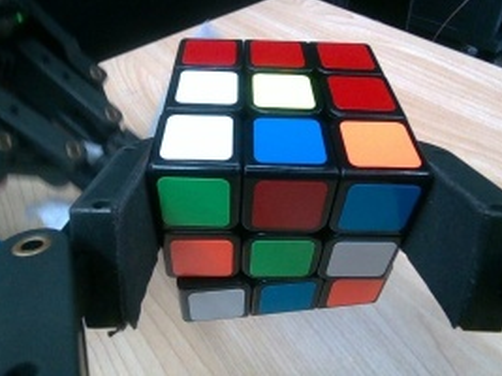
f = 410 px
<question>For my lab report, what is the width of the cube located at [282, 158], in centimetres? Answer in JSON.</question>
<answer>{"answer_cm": 5.2}</answer>
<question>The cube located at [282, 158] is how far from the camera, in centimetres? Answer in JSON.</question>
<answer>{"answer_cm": 7.4}</answer>
